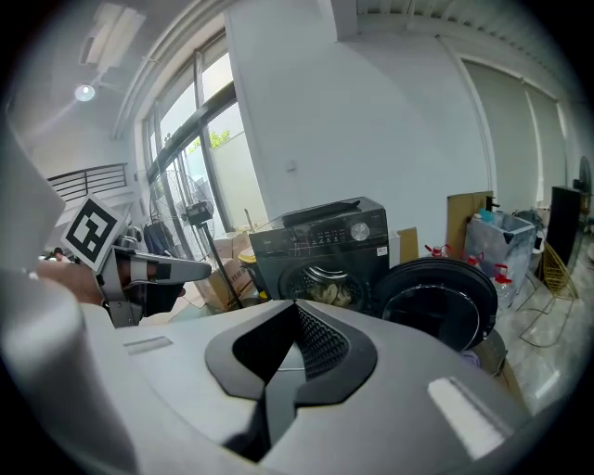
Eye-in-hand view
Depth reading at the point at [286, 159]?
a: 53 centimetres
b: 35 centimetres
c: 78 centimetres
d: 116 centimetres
d
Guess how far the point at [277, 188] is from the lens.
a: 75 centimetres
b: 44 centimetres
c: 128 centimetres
c
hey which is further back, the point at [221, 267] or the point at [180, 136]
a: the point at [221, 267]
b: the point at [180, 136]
b
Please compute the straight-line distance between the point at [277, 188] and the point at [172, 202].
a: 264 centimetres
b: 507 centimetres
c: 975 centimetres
a
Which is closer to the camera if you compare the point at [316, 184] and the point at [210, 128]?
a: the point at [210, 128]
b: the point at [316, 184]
b
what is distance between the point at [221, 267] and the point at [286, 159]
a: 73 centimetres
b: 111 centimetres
b
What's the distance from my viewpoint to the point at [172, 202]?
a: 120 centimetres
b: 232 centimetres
b
